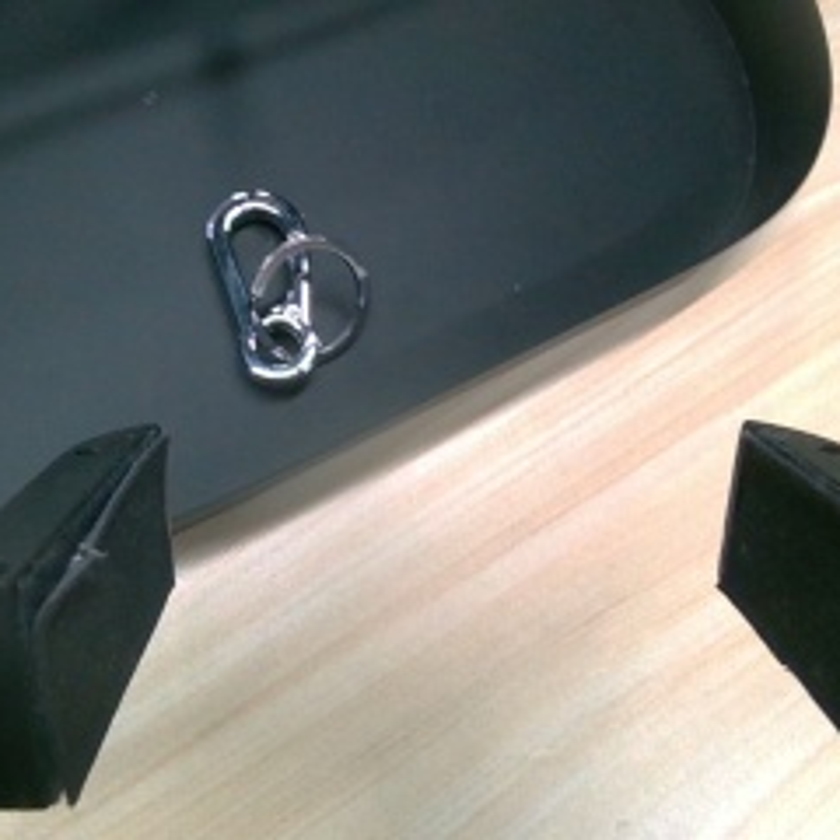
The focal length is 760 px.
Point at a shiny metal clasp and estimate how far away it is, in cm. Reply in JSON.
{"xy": [285, 348], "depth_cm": 18.2}
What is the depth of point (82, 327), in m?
0.173
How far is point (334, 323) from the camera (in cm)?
18.7
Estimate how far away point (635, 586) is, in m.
0.189
